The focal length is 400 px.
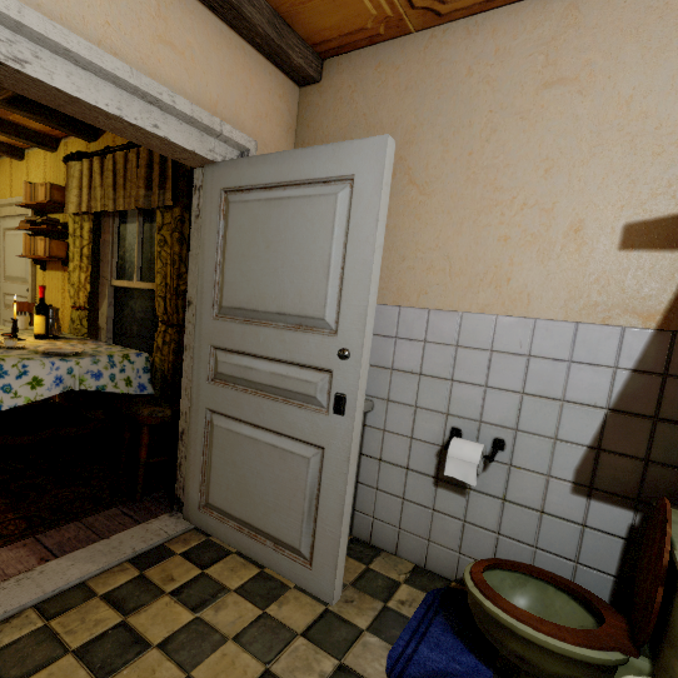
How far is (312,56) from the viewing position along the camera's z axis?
98.7 inches

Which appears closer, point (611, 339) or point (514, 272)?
point (611, 339)

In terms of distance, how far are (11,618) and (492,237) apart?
2.75 metres

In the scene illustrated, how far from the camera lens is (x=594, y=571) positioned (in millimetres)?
1816

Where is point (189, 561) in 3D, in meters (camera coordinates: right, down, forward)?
(-0.80, 1.19, 2.04)

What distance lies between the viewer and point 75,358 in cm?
277

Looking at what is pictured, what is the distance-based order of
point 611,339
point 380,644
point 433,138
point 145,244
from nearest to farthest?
1. point 380,644
2. point 611,339
3. point 433,138
4. point 145,244

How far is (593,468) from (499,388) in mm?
529

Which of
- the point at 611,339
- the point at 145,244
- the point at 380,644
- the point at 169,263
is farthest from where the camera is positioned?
the point at 145,244

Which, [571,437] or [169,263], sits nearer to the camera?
[571,437]

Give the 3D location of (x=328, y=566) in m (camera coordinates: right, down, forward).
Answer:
(-0.05, 1.07, 1.82)

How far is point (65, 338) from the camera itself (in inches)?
145

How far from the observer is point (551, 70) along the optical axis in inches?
76.5

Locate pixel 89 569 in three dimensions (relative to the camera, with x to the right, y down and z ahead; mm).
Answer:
(-1219, 1128, 1846)

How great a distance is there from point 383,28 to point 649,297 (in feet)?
6.27

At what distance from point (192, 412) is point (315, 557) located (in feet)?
3.56

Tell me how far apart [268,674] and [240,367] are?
1.34 m

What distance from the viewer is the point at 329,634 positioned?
1.67 m

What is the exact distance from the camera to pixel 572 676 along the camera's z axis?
132cm

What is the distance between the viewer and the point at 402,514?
7.57 ft

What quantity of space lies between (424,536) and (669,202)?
6.42 ft

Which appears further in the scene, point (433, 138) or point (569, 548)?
point (433, 138)

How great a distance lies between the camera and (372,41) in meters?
2.39
